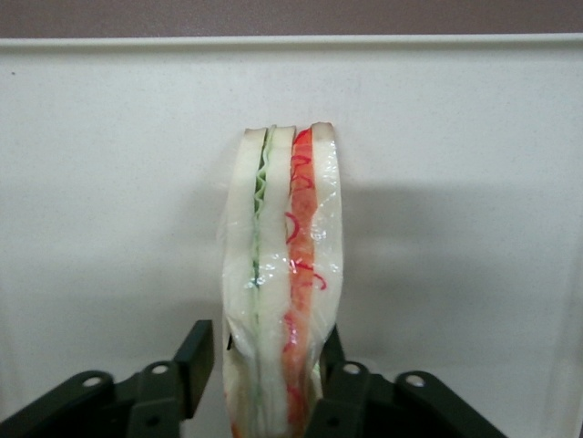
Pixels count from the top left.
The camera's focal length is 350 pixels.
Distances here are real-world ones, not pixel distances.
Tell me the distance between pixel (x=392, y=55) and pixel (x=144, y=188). That's roughly 5.9 inches.
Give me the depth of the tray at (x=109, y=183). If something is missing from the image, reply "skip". Depth: 7.7 inches.
